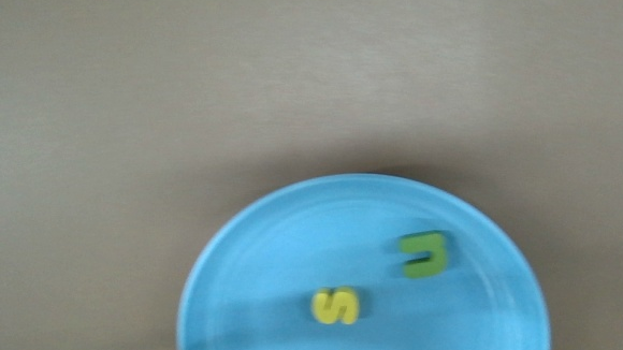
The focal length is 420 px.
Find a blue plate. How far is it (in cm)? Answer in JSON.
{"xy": [466, 324], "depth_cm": 23.3}
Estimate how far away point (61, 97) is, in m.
0.219
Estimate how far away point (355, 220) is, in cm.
22.1
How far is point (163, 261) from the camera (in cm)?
24.0
